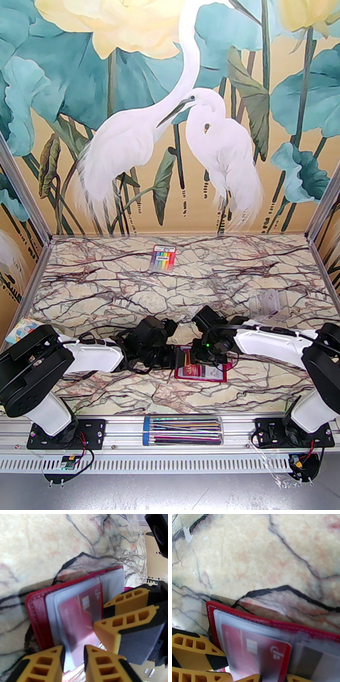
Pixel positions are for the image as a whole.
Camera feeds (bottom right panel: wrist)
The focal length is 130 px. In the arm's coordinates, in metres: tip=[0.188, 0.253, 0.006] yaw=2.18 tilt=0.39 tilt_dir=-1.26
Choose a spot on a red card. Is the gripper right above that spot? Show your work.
Red card: pixel (255, 643)
Spot straight below the gripper: (276, 669)
Gap right in the picture ≈ -0.014 m
Gap up in the picture ≈ 0.024 m
Picture right, in the arm's axes = (cos(yaw), sin(yaw)) = (cos(2.18), sin(2.18)) = (-0.572, 0.820)
Picture up, in the arm's axes = (-sin(yaw), cos(yaw)) = (-0.820, -0.572)
Move = gap right * picture right + gap up * picture up = -0.014 * (-0.572, 0.820) + 0.024 * (-0.820, -0.572) = (-0.012, -0.025) m
Goal = tip + move = (0.188, 0.253) + (-0.012, -0.025) = (0.176, 0.228) m
Distance to move = sqrt((-0.012)^2 + (-0.025)^2) = 0.028 m
Lined up (within 0.02 m)? 0.028 >= 0.02, so no
